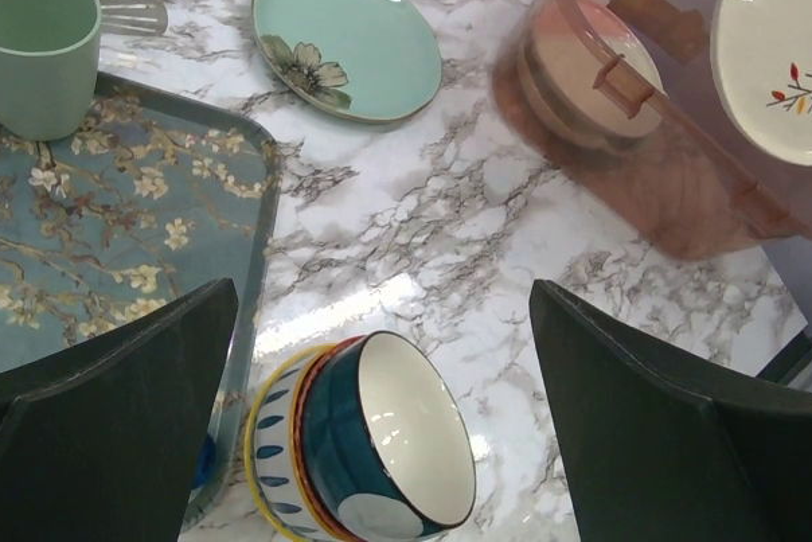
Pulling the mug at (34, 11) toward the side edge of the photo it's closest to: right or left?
left
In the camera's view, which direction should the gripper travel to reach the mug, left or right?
left
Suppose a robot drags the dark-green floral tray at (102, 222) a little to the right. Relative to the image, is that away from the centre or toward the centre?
toward the centre
